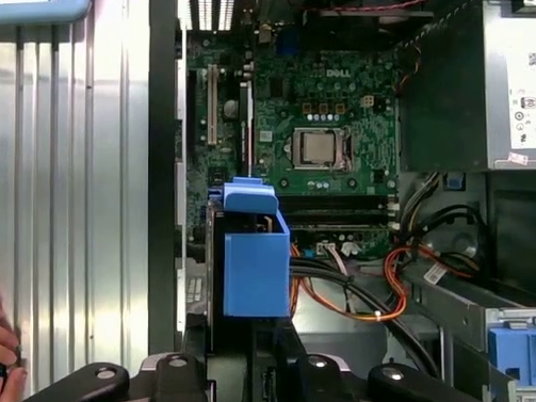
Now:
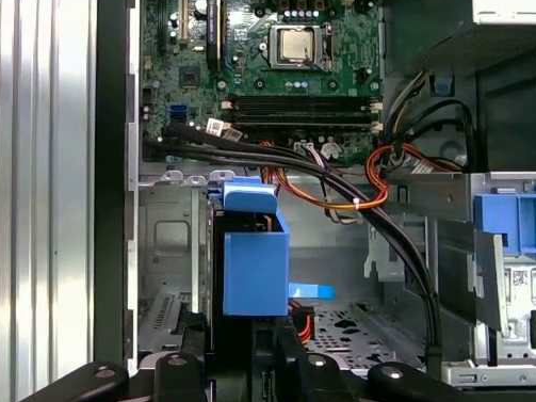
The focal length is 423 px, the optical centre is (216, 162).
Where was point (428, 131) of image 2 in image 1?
[441, 224]
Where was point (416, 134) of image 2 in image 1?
[430, 229]
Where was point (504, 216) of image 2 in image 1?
[516, 351]
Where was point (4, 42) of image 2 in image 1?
[42, 136]
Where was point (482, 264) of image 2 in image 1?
[496, 395]
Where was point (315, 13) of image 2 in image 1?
[336, 116]
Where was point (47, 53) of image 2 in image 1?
[82, 147]
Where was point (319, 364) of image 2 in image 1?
on the gripper
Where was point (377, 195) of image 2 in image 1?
[396, 304]
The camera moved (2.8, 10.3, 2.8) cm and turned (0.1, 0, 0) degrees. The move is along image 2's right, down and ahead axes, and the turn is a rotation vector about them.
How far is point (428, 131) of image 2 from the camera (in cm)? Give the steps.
Same point in image 1: (441, 224)
Lens distortion: small
Corrected for the turn = (441, 224) rotated by (-0.1, 0, 0) degrees = (441, 225)
Disparity in y = 225 − 131 = 94 px
Pixels from centre = 225 − 162 = 63 px
Depth = (focal length × move down − pixels from centre × move ahead) ÷ disparity = (423 × 10.3 − 63 × 2.8) ÷ 94 = (4356.9 − 176.4) ÷ 94 = 4180.5 ÷ 94 = 44.5 cm
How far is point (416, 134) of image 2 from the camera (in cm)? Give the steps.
Same point in image 1: (430, 229)
Lens distortion: small
Corrected for the turn = (430, 229) rotated by (-0.1, 0, 0) degrees = (430, 230)
Disparity in y = 230 − 134 = 96 px
Pixels from centre = 230 − 162 = 68 px
Depth = (focal length × move down − pixels from centre × move ahead) ÷ disparity = (423 × 10.3 − 68 × 2.8) ÷ 96 = (4356.9 − 190.4) ÷ 96 = 4166.5 ÷ 96 = 43.4 cm
